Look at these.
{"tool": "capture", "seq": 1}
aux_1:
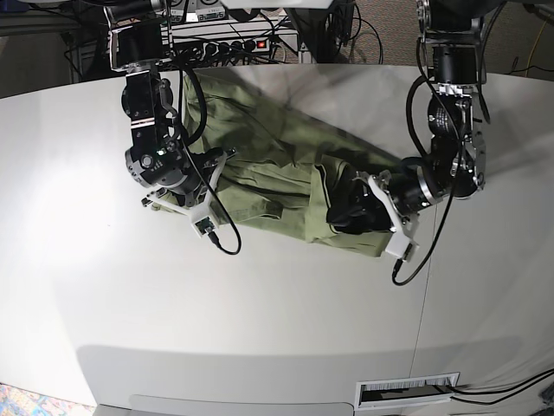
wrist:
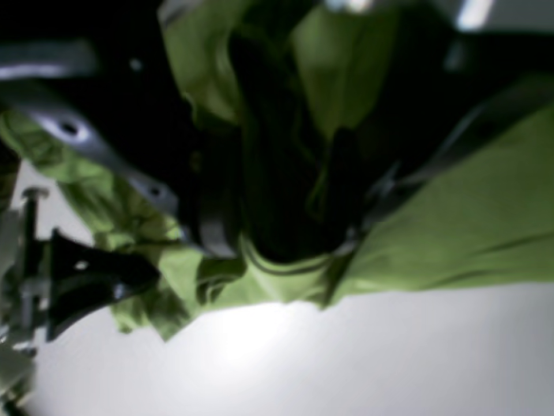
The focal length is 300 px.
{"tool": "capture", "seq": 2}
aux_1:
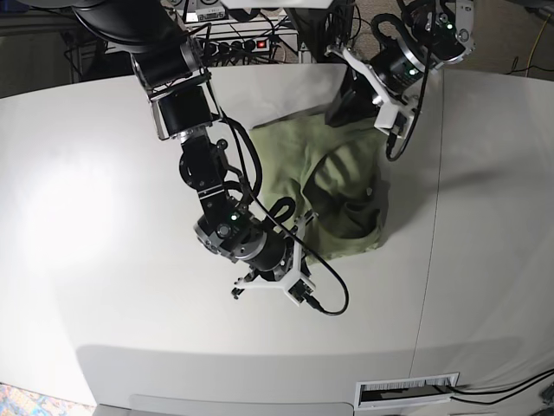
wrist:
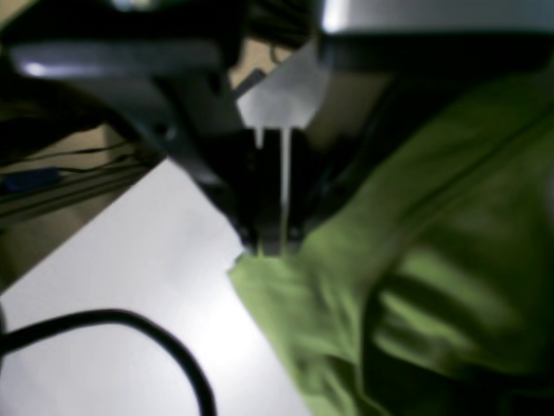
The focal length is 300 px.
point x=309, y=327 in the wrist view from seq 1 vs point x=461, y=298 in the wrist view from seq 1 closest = Point x=461, y=298 in the wrist view from seq 1.
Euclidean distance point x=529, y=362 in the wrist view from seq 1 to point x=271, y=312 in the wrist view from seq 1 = 15.0 centimetres.
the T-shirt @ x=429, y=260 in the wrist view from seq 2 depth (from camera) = 17.5 centimetres.
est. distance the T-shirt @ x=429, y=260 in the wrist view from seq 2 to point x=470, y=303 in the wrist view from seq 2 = 3.1 centimetres.
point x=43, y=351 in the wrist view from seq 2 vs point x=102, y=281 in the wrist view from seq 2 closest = Point x=102, y=281 in the wrist view from seq 2.
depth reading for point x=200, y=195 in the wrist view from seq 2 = 24.3 centimetres.
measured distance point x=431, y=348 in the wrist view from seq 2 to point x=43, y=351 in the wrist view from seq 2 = 51.0 centimetres.
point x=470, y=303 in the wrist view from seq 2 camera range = 17.2 centimetres.
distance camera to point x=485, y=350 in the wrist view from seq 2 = 17.4 centimetres.
